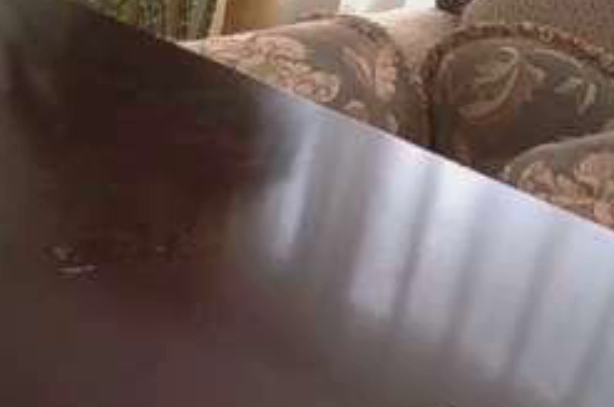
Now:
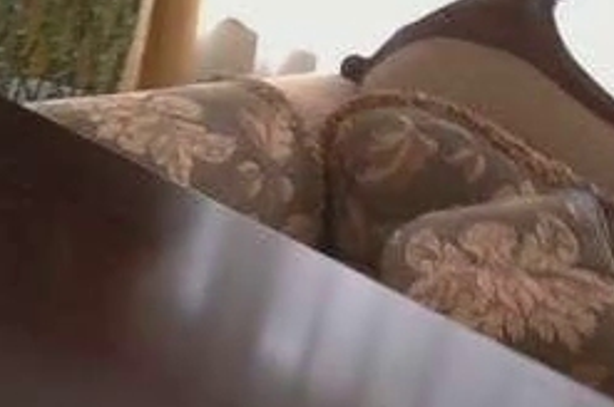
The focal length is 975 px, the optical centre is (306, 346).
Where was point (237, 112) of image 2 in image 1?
[340, 50]
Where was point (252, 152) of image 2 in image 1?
[356, 90]
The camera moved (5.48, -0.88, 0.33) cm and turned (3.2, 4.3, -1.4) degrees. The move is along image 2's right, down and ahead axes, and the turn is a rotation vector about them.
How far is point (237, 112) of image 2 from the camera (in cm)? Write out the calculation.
Same point in image 1: (340, 50)
Lens distortion: small
With the camera's turn undone = (340, 50) rotated by (-3.2, -4.3, 1.4) degrees = (273, 109)
Parallax in x = 273 - 237 = 36 px
Pixels from centre = 273 - 306 = -33 px
Depth = (focal length · move right - pixels from centre · move ahead) / parallax = (975 · 5.48 - (-33) · 0.33) / 36 = (5343 - (-10.89)) / 36 = 5353.89 / 36 = 148.7 cm
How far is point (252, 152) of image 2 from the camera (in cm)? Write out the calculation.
Same point in image 1: (356, 90)
Lens distortion: small
With the camera's turn undone = (356, 90) rotated by (-3.2, -4.3, 1.4) degrees = (288, 148)
Parallax in x = 288 - 252 = 36 px
Pixels from centre = 288 - 306 = -18 px
Depth = (focal length · move right - pixels from centre · move ahead) / parallax = (975 · 5.48 - (-18) · 0.33) / 36 = (5343 - (-5.94)) / 36 = 5348.94 / 36 = 148.6 cm
